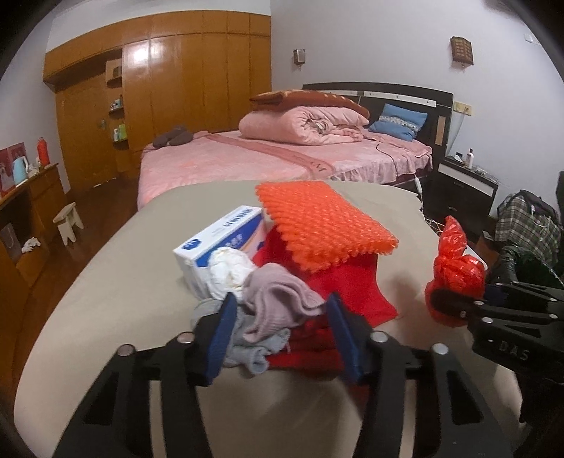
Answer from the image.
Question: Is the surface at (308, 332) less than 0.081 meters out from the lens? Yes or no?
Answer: No.

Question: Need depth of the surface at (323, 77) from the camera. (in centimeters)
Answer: 203.1 centimeters.

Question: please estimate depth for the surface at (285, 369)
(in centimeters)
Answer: 14.1 centimeters.

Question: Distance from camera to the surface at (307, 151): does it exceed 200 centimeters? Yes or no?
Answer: No.

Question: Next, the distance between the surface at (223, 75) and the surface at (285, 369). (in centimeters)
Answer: 344.4 centimeters.

